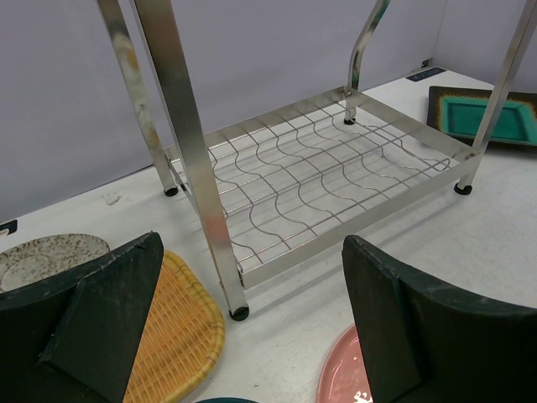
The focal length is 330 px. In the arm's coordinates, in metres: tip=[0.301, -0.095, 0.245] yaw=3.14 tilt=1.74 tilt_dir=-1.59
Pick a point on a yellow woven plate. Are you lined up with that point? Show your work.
Yellow woven plate: at (176, 328)
Where the gripper would land, going straight down: below the image
Error right in the image: about -0.108 m
Error up in the image: about 0.078 m
Image right, in the arm's axes = (cos(yaw), sin(yaw)) = (cos(3.14), sin(3.14)) = (-1.000, 0.002)
Image up, in the arm's axes = (-sin(yaw), cos(yaw)) = (-0.002, -1.000)
Move = error right * image right + error up * image up = -0.108 * (-1.000, 0.002) + 0.078 * (-0.002, -1.000) = (0.108, -0.078) m
Target = tip + move = (0.301, -0.095) + (0.108, -0.078) = (0.409, -0.173) m
Distance to move = sqrt(0.108^2 + (-0.078)^2) = 0.133 m
Lined up (within 0.02 m)? 0.133 >= 0.02, so no
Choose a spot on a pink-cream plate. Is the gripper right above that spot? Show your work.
Pink-cream plate: at (348, 378)
Where the gripper would land, going straight down: below the image
Error right in the image: about 0.068 m
Error up in the image: about 0.026 m
Image right, in the arm's axes = (cos(yaw), sin(yaw)) = (cos(3.14), sin(3.14)) = (-1.000, 0.002)
Image up, in the arm's axes = (-sin(yaw), cos(yaw)) = (-0.002, -1.000)
Move = error right * image right + error up * image up = 0.068 * (-1.000, 0.002) + 0.026 * (-0.002, -1.000) = (-0.068, -0.026) m
Target = tip + move = (0.301, -0.095) + (-0.068, -0.026) = (0.233, -0.121) m
Distance to move = sqrt((-0.068)^2 + (-0.026)^2) = 0.073 m
Lined up (within 0.02 m)? 0.073 >= 0.02, so no
